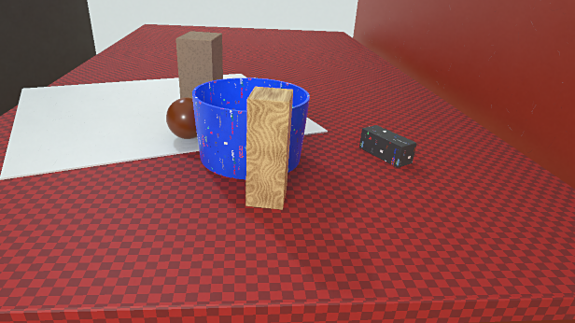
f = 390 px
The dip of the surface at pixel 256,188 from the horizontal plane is 90 degrees.
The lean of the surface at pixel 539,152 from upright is 0 degrees.
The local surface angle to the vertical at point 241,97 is 3 degrees.
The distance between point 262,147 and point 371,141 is 214 millimeters.
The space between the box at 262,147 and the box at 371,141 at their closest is 159 millimeters.
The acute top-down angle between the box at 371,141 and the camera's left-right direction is 55 degrees.
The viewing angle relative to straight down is 64 degrees.
